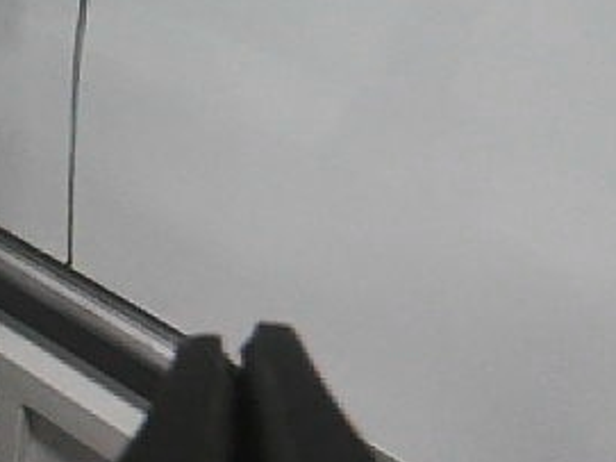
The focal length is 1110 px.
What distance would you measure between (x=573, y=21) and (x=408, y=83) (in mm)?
52

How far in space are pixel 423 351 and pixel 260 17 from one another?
11.5cm

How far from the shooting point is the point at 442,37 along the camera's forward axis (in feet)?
1.01

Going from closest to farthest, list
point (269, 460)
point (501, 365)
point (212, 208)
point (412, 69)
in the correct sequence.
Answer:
point (269, 460) < point (412, 69) < point (501, 365) < point (212, 208)

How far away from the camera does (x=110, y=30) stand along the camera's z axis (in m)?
0.37

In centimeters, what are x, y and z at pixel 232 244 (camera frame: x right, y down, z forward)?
(-2.5, 0.5, 37.6)

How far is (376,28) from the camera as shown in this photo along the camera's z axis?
0.32 meters

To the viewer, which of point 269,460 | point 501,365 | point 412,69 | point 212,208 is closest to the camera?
point 269,460

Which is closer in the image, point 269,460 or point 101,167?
point 269,460

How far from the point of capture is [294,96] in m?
0.34

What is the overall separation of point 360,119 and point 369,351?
0.259 feet

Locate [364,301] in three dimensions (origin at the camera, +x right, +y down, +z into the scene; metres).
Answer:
(0.018, 0.022, 0.357)

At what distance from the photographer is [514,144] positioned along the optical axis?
0.31m

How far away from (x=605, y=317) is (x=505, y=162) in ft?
0.16

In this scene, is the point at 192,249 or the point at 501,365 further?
the point at 192,249

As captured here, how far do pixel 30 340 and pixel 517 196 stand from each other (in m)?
0.23

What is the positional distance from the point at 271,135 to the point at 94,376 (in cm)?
15.5

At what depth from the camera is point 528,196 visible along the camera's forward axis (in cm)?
31.3

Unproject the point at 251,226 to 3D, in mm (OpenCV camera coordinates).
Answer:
(-19, -2, 369)

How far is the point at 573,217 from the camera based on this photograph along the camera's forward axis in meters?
0.31

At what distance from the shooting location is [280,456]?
0.288 ft

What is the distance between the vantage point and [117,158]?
38.9cm
